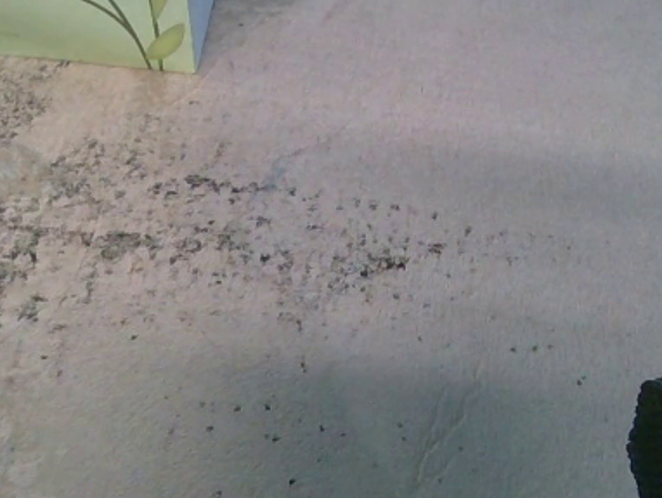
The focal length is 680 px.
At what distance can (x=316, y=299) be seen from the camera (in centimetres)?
20.3

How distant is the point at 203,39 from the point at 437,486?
0.184 m

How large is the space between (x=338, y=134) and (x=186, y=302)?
0.286ft

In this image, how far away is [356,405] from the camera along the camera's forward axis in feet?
0.610

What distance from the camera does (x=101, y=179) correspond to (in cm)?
21.9

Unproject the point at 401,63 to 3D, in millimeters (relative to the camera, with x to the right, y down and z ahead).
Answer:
(28, -76, 273)

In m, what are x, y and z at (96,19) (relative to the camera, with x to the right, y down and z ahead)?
(-0.083, -0.081, 0.229)

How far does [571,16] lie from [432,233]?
0.153 meters

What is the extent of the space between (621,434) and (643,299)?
0.157 feet

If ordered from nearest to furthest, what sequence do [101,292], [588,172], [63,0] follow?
1. [101,292]
2. [63,0]
3. [588,172]

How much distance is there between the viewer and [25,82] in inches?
9.52

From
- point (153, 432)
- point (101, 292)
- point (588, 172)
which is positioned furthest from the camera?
point (588, 172)

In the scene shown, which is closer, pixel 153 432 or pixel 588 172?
pixel 153 432

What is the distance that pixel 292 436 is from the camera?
0.586ft

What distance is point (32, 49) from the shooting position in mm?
245

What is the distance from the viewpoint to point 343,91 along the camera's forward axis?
0.259 metres

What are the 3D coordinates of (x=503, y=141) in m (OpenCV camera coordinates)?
(0.064, -0.040, 0.253)

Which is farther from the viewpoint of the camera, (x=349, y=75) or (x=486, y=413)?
(x=349, y=75)

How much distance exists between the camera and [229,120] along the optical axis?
24.3 cm

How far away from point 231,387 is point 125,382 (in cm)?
2.8

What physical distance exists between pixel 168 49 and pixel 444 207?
0.381 ft

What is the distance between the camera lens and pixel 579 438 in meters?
0.189
